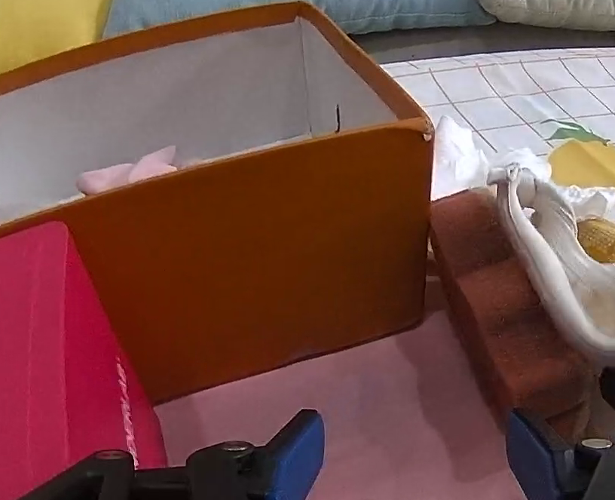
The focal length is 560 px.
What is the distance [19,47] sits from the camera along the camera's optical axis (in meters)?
0.509

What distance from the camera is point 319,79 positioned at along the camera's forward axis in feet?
1.211

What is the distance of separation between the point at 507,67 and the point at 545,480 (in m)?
0.491

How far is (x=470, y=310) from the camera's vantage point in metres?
0.209

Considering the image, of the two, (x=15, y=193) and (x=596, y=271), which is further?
(x=15, y=193)

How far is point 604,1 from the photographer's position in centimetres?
56.0

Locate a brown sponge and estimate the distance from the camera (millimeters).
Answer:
[511,312], 198 millimeters

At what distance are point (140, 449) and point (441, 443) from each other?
0.128 m

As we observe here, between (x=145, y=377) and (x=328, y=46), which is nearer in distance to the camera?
(x=145, y=377)

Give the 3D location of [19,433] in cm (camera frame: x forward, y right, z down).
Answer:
(12.2, -7.4, 4.3)

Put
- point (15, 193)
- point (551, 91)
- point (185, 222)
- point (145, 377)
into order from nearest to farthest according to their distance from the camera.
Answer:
point (185, 222)
point (145, 377)
point (15, 193)
point (551, 91)

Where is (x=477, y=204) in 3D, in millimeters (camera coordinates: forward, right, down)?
(234, 73, -20)

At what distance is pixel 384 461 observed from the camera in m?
0.229

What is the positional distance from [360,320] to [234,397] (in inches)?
2.81

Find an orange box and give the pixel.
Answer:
(255, 267)

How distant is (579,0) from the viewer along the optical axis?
557mm

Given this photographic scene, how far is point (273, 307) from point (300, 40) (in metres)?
0.225

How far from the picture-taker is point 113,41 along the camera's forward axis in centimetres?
35.2

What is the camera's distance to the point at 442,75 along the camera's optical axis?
49.6 centimetres
